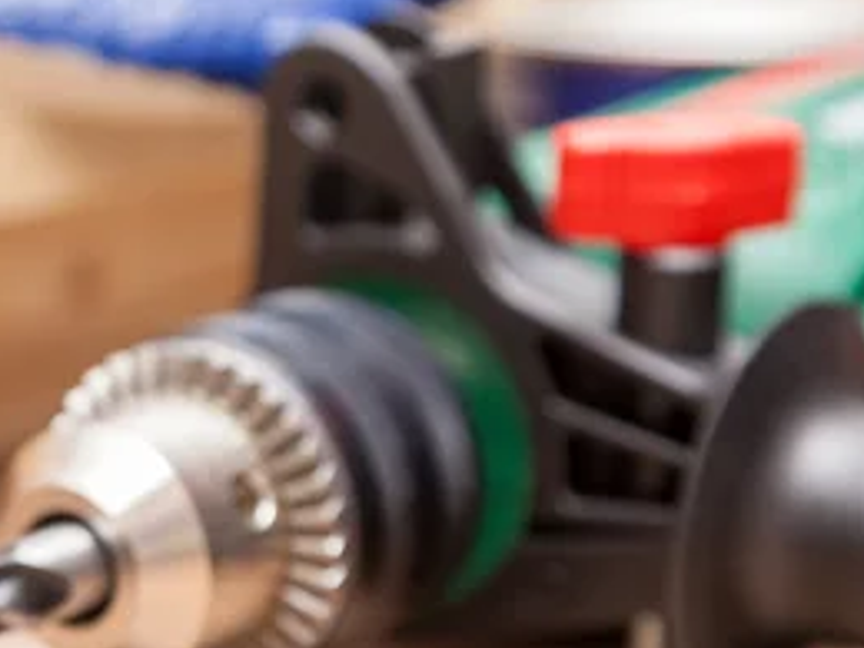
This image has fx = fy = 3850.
As seen in the photo, which lies farther from the camera: pixel [596, 440] or pixel [34, 357]?
Farther: pixel [34, 357]

How far does the camera sit from the red button on drill at [676, 177]?
Roughly 17.9 inches.

Looking at this photo, what's the depth of pixel [137, 34]?
20.4 inches or so.

How far is pixel [397, 58] from where the picture was taken?
Maybe 19.4 inches.

Quick check: how far is the red button on drill at [676, 177] from pixel [397, 58]?
My estimate is 2.0 inches.

